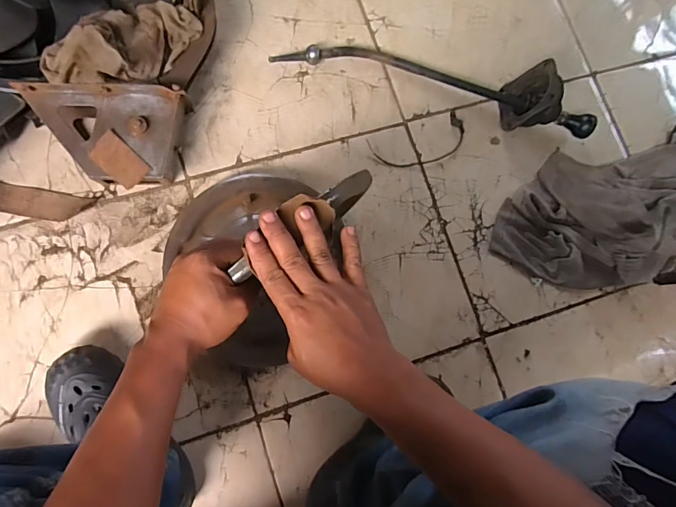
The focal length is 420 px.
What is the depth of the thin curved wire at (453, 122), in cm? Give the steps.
Edges: (380, 164), (462, 120)
Physical size ≈ 16.9 cm
Size in the image = √((462 − 380)² + (164 − 120)²) = 93 px
Distance = focal length × physical size ÷ size in the image = 420 × 16.9 ÷ 93 = 76.3 cm
